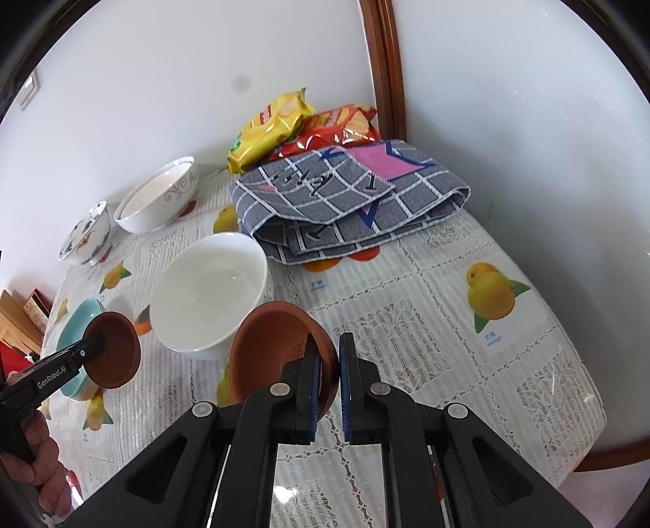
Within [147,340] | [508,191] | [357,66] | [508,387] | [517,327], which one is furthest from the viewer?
[357,66]

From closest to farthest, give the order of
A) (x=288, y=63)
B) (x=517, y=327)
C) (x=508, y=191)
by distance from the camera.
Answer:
(x=517, y=327) → (x=508, y=191) → (x=288, y=63)

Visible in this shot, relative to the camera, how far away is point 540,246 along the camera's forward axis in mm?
283

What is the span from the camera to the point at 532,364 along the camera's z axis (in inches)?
6.04

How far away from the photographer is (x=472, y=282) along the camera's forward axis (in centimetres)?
21.6

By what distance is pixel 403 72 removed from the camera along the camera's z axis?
39.2cm

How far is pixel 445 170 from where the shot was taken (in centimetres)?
25.7

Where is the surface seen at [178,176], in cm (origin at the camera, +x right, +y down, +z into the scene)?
(-31.8, -21.2, 42.5)

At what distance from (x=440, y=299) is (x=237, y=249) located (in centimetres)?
19.4

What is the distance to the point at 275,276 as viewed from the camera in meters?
0.259

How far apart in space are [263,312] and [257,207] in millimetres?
138

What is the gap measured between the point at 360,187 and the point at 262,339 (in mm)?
222

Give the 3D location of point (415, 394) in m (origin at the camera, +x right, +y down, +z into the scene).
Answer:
(0.064, 0.089, 0.167)

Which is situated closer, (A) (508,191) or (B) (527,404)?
(B) (527,404)

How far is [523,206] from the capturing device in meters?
0.292

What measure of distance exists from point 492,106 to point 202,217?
49.3cm

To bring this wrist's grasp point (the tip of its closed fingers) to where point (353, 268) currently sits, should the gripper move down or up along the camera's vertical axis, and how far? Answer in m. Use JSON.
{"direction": "up", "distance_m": 0.045}

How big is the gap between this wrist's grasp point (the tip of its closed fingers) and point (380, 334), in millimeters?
85

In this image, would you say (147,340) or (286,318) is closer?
(286,318)

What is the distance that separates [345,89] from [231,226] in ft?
1.372

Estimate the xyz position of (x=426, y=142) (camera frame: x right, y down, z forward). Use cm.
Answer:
(21.0, -29.4, 46.0)

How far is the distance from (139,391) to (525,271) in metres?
0.576

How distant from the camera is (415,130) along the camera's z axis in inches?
18.75

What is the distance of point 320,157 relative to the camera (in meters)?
0.311

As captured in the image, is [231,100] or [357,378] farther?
[231,100]

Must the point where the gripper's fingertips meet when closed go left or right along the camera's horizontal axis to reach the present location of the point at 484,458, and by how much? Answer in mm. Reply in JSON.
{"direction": "right", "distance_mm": 41}

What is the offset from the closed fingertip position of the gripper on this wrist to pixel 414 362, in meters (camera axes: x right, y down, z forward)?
(0.066, 0.031, 0.054)
